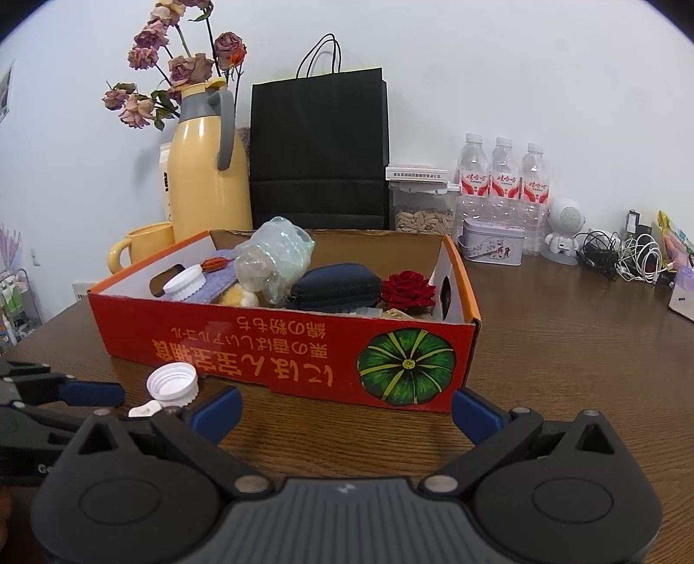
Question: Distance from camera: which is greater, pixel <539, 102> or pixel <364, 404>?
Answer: Pixel <539, 102>.

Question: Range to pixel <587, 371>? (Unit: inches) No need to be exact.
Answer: 9 in.

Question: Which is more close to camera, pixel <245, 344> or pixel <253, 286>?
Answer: Pixel <245, 344>.

